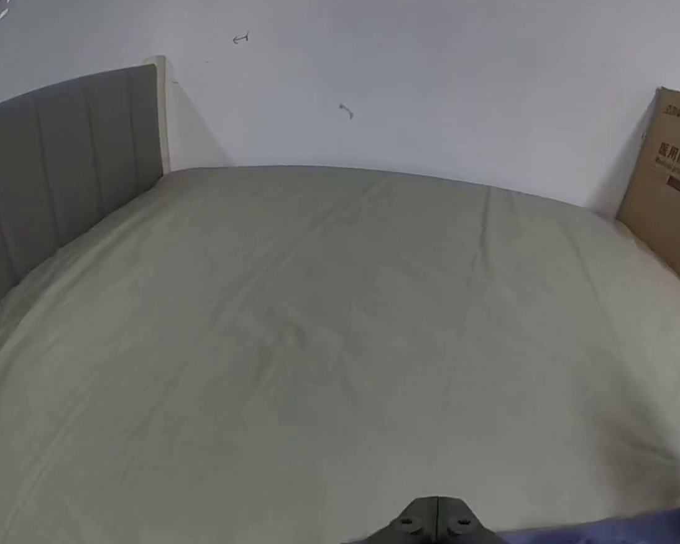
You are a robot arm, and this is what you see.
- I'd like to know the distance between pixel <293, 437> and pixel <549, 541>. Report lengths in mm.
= 224
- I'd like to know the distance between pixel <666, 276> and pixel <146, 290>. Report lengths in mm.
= 1040
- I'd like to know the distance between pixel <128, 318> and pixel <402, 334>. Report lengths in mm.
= 356
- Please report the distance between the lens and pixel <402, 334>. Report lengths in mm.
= 387
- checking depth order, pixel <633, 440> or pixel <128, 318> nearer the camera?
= pixel <633, 440>
